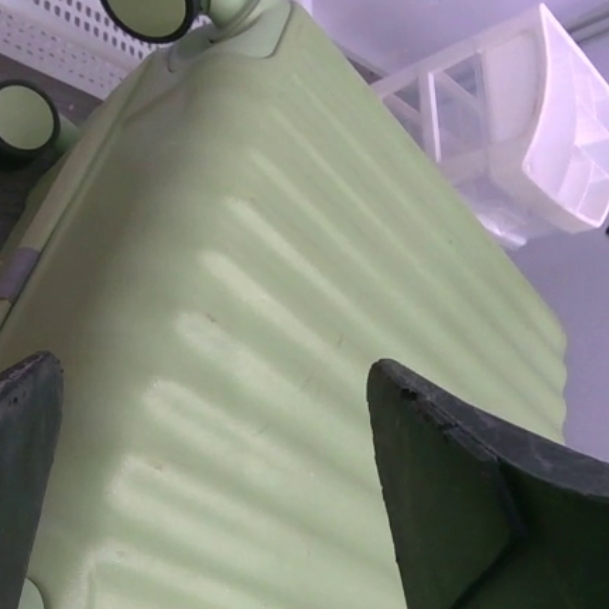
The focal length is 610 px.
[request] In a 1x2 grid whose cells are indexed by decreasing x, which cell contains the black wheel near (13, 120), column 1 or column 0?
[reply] Column 1.
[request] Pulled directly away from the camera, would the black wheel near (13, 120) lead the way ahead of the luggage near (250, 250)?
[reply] Yes.
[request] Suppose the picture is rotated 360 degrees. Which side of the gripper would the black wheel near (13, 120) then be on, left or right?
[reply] Left.
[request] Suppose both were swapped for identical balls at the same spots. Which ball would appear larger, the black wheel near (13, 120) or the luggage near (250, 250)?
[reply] The luggage.
